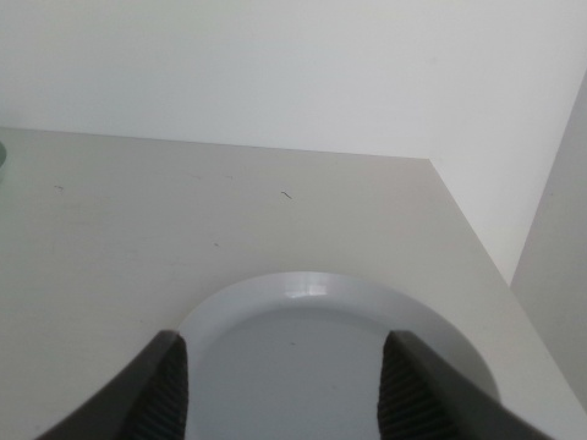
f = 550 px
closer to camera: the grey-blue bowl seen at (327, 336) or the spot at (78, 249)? the grey-blue bowl seen at (327, 336)
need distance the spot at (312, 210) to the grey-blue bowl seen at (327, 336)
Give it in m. 0.187 m
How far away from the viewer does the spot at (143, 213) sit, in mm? 492 mm
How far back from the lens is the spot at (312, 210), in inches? 20.9 in
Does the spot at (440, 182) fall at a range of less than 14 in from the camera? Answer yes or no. no
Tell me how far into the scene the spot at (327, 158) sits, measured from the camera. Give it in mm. 647 mm
